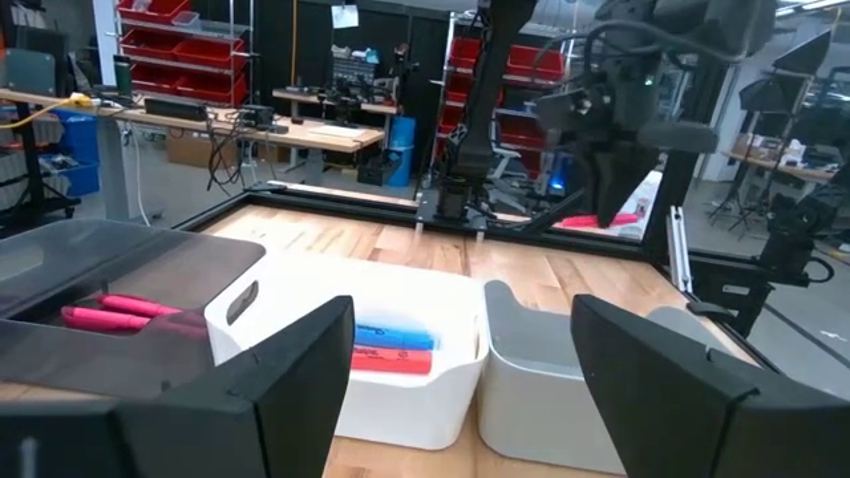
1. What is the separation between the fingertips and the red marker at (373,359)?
0.290 m from the fingertips.
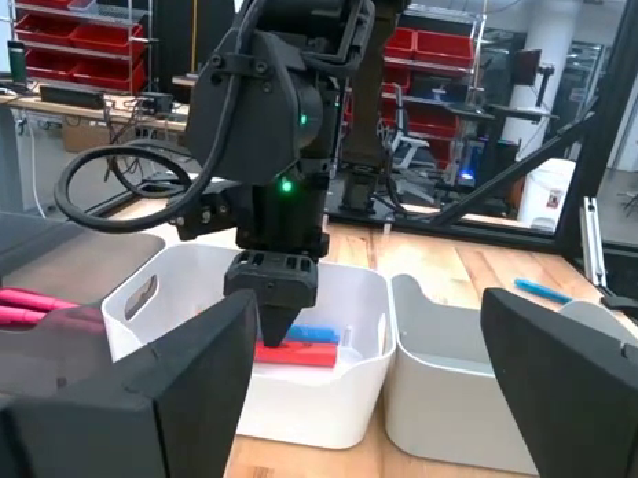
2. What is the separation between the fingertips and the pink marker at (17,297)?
0.411 m from the fingertips.
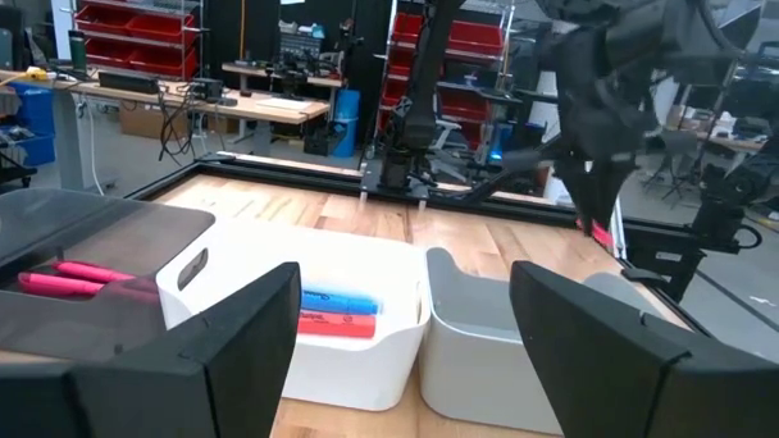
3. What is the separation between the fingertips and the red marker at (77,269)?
0.411 m from the fingertips.
